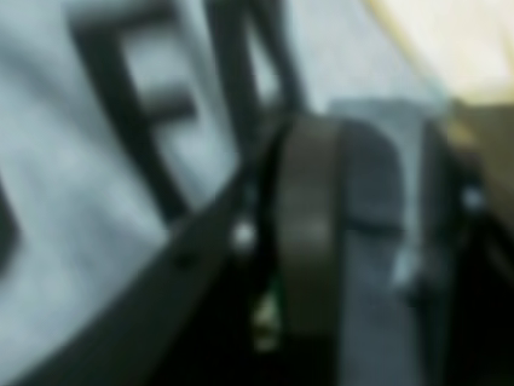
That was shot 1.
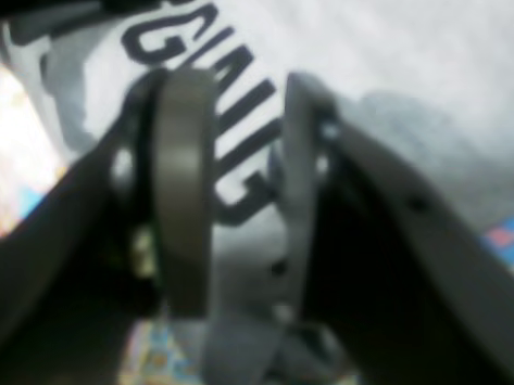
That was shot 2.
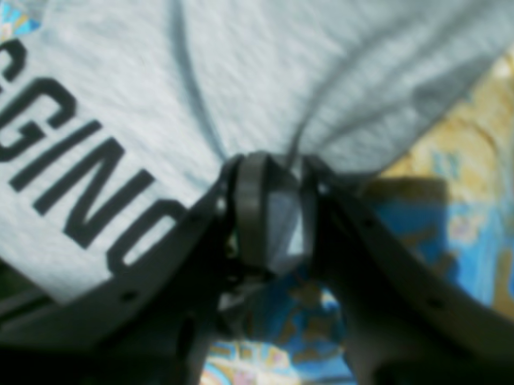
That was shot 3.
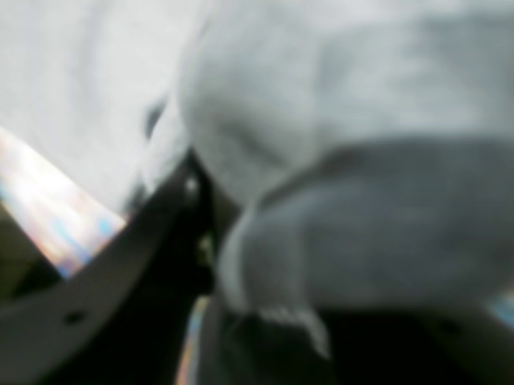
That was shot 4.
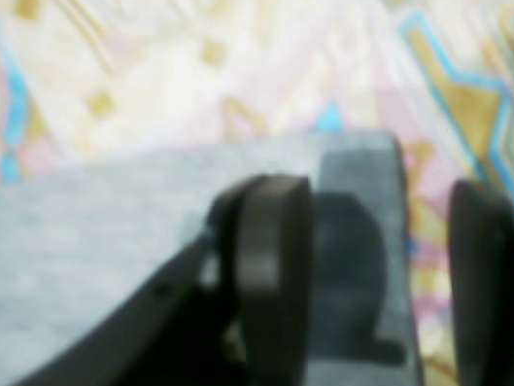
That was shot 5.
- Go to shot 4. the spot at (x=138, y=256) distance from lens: 7.3 cm
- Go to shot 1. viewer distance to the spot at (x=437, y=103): 12.0 cm
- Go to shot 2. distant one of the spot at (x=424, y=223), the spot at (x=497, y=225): the spot at (x=497, y=225)
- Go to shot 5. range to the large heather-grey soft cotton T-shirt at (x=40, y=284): 17.1 cm
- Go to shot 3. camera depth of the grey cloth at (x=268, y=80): 12.8 cm
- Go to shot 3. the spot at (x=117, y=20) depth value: 14.8 cm
